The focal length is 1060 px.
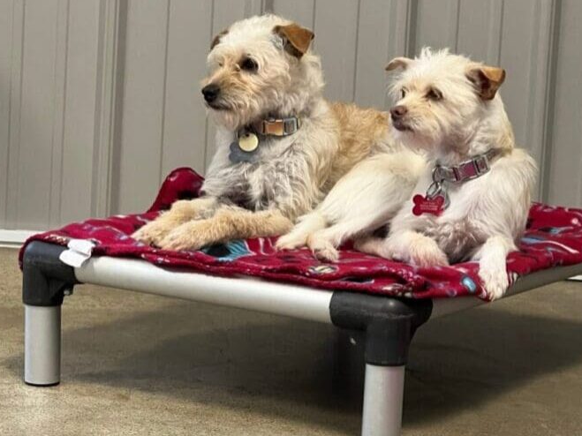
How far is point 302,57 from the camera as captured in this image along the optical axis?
10.1 feet

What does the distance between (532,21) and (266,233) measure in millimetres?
2200

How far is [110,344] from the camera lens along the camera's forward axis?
3.22 metres

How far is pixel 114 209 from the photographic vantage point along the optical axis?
4831 mm

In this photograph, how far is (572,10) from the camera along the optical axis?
4.57 metres

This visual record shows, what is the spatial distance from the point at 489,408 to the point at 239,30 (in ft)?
4.21

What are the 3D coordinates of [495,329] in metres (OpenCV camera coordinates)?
(0.71, 0.39, 3.67)

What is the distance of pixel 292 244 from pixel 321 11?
6.99ft

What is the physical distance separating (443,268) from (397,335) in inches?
9.1

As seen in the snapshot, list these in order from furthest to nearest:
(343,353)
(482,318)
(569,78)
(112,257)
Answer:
(569,78), (482,318), (343,353), (112,257)

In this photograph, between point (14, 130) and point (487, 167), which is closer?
point (487, 167)

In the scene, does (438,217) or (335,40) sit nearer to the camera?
(438,217)

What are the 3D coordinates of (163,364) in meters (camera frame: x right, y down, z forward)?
(-0.37, 0.42, 3.03)

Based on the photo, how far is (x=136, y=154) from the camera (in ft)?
15.8

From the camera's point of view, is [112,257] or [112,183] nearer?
[112,257]

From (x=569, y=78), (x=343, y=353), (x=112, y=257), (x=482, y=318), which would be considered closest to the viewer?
(x=112, y=257)

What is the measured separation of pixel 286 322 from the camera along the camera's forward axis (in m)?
3.69

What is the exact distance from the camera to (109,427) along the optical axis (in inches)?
96.6

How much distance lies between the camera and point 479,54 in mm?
4629

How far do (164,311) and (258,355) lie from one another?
66cm

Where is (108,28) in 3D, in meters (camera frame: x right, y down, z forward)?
(-0.81, -0.84, 4.70)

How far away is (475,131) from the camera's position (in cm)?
268

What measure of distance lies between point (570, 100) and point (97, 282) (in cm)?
270
